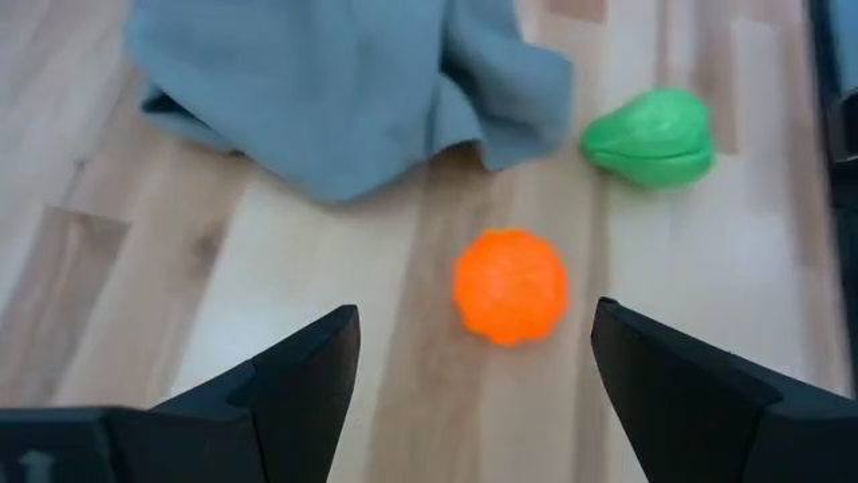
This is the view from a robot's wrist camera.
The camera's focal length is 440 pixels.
What vertical correction in the tool frame aligns the tool tip with the grey cloth at (329,86), in cm? Leave out the unit. Count up as positive.
+5.6
Robot: what's my move to the round green cabbage-like toy at (650,141) in my own frame, on all axes, in cm? Leave out the unit. Positive means right and up and forward.
(+9.3, +3.2, +11.3)
If the gripper moves 23 centimeters in the direction it points, is it still short of the grey cloth at (329,86), or not? (yes/no)
No
Compute the lateral displacement of the grey cloth at (329,86) from the center of the fingertips. Report lengths in cm. Leave out the unit. Positive means right.
-5.8
